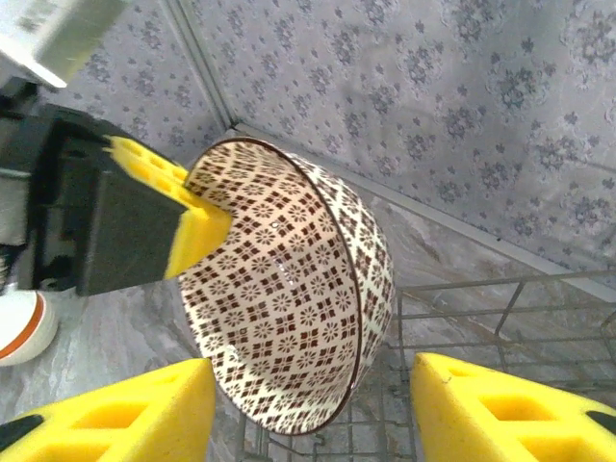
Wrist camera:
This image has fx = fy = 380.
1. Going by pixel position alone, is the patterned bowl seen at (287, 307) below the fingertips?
No
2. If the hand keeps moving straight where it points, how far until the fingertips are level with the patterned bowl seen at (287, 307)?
9.3 cm
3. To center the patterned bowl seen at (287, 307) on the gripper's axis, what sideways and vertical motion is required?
Left by 1.2 cm, down by 4.9 cm
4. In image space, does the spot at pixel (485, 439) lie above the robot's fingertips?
No
